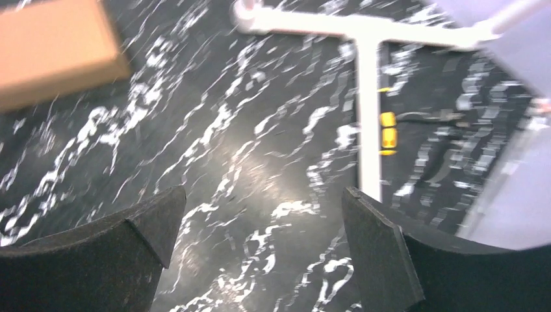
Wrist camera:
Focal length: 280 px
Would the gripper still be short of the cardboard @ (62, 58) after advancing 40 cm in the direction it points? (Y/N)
N
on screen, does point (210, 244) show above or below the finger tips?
below
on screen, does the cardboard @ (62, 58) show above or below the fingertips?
above
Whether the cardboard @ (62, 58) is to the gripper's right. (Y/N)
N
